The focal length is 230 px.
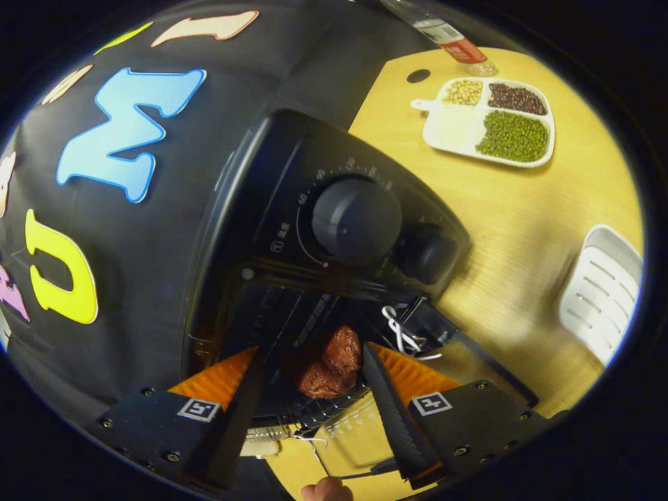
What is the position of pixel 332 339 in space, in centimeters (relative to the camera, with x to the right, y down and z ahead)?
(0.1, 7.5, 15.5)

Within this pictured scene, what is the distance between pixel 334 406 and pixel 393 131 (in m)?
0.388

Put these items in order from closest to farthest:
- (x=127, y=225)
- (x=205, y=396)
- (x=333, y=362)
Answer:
(x=205, y=396), (x=333, y=362), (x=127, y=225)

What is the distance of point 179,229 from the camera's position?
34.6 centimetres

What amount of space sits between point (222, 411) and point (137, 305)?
0.507 metres

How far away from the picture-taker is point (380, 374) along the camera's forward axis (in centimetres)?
10.1

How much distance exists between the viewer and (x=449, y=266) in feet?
0.415

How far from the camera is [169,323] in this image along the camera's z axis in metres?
0.403

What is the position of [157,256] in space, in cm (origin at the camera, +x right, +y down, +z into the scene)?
(-34.9, 1.1, 34.3)

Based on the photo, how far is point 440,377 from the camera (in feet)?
0.296

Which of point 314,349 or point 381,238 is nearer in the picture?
point 381,238

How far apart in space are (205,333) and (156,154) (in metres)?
0.409

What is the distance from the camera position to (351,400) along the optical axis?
0.158 meters

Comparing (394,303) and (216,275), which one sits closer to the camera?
(216,275)

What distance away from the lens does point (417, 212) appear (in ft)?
0.373

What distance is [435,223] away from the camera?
0.126 m

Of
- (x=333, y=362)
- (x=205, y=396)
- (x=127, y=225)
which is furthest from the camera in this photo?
(x=127, y=225)

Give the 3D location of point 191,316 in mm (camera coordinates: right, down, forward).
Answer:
(-64, 34, 82)

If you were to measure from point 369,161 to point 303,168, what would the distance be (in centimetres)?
3.0

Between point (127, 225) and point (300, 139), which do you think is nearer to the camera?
point (300, 139)

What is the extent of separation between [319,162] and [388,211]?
0.034 meters

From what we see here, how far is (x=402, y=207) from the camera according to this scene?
0.349 ft
